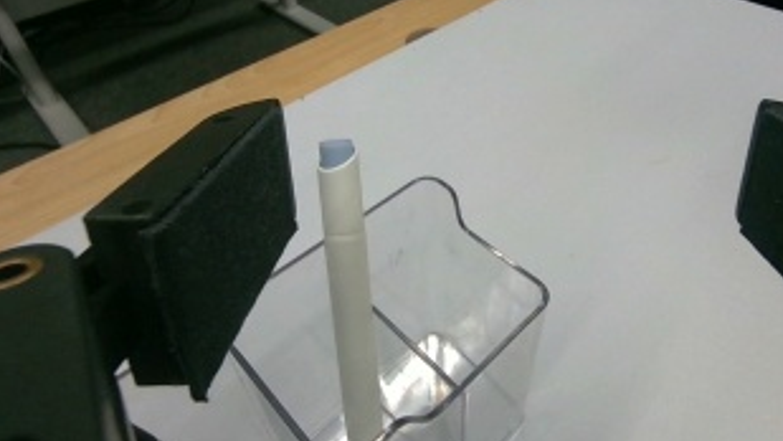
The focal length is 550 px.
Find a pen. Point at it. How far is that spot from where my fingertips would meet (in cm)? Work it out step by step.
Where the fingertips would meet: pixel (500, 128), depth ≈ 10.8 cm
Pen: pixel (345, 277), depth ≈ 16.1 cm
Forward = object depth - fingertip depth = 16.1 - 10.8 = 5.3 cm
Right of the fingertips ≈ -4.3 cm
Down from the fingertips ≈ 4.1 cm
Distance = sqrt(forward^2 + right^2 + down^2) = sqrt(5.3^2 + (-4.3)^2 + 4.1^2) = 8.0 cm
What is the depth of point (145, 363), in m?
0.07
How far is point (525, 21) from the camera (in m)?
0.51
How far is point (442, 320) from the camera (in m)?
0.25
